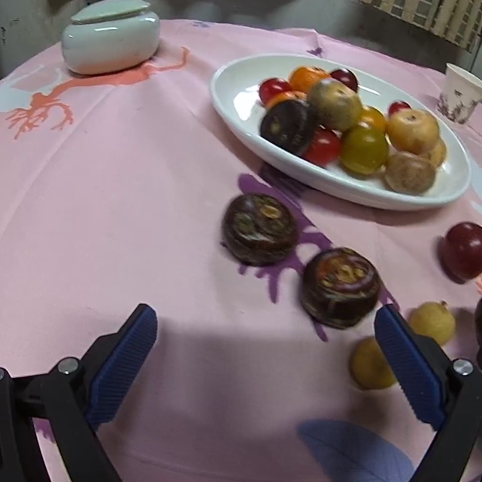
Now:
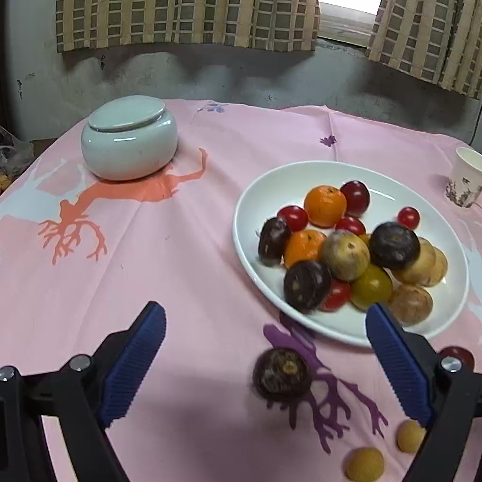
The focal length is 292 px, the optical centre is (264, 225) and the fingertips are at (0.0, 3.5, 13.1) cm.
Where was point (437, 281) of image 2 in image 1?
[437, 164]
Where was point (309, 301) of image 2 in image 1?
[294, 140]
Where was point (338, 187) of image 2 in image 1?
[325, 71]
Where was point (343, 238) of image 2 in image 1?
[331, 84]
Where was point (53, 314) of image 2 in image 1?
[5, 180]
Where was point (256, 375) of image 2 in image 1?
[226, 222]
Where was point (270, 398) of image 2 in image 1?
[244, 260]
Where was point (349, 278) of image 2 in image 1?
[339, 125]
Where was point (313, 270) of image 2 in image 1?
[298, 106]
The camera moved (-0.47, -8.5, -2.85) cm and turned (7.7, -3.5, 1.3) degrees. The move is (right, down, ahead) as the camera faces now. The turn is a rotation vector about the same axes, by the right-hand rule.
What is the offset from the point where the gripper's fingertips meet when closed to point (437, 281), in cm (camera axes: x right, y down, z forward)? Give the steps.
Match in image 1: (437, 164)
Lens distortion: too large to triangulate
Depth ≈ 25.2 cm
Right of the camera ≈ 17.4 cm
Down from the camera ≈ 5.7 cm
From the fingertips = (right, down, depth) − fingertips = (17.4, 5.7, 25.2) − (0.0, 3.5, 13.1) = (17.4, 2.2, 12.1) cm
Between the fingers? no
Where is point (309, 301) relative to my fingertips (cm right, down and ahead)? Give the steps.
Match in image 1: (294, 140)
Lens distortion: small
Corrected for the turn = (294, 140) rotated by (-7.7, 3.5, -1.3) degrees = (310, 180)
Parallax in y = 180 − 301 = -121 px
Pixels from centre = 180 − 225 = -45 px
Depth = (focal length × move down − pixels from centre × move ahead) / parallax = (292 × (-8.5) − (-45) × (-2.85)) / (-121) = (-2482 − 128.25) / (-121) = -2610.25 / (-121) = 21.6 cm
Right of the camera ≈ 3.5 cm
Down from the camera ≈ 5.9 cm
From the fingertips = (right, down, depth) − fingertips = (3.5, 5.9, 21.6) − (0.0, 3.5, 13.1) = (3.5, 2.4, 8.5) cm
Between the fingers? no
